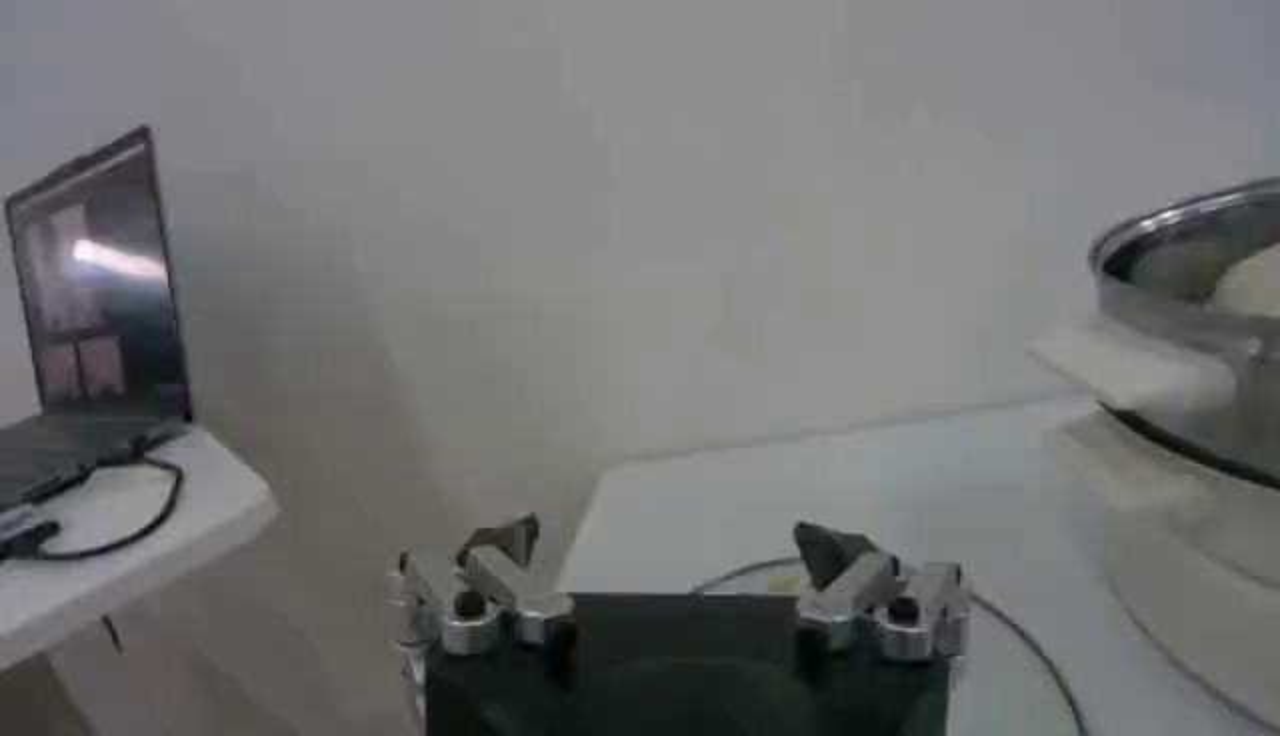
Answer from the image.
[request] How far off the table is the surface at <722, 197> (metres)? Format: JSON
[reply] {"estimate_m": 0.268}
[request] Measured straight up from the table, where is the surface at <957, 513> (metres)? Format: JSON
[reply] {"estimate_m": 0.000}
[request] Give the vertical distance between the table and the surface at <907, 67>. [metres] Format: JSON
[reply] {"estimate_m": 0.337}
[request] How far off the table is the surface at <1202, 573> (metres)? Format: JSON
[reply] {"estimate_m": 0.077}
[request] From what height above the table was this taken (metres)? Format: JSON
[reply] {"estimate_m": 0.352}
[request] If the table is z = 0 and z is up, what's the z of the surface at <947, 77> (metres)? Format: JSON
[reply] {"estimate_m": 0.320}
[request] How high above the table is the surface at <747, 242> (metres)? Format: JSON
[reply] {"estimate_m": 0.219}
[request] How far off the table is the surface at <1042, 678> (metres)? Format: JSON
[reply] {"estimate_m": 0.000}
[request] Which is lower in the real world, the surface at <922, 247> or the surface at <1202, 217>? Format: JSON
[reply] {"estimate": "surface at <922, 247>"}
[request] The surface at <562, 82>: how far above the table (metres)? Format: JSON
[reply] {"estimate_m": 0.413}
